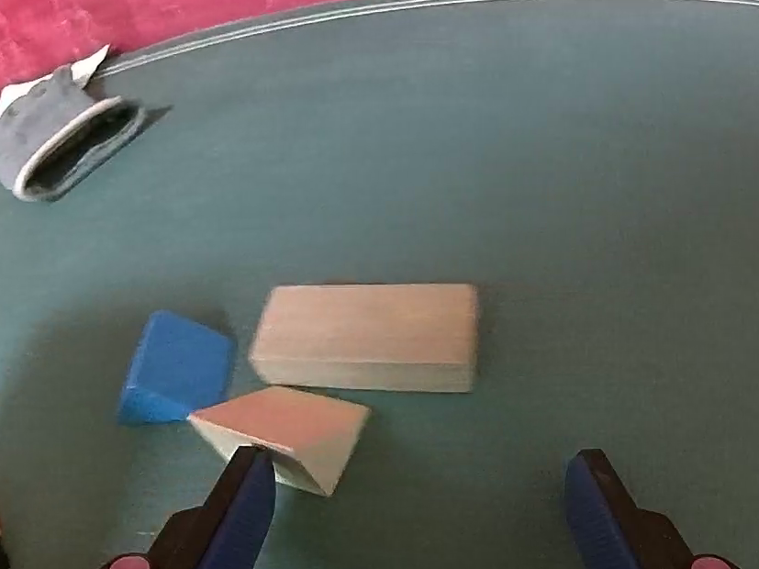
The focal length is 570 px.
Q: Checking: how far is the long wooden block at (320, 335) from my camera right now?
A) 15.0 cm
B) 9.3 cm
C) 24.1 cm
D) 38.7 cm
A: A
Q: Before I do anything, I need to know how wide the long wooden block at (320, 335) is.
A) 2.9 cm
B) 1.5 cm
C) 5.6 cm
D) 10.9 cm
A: A
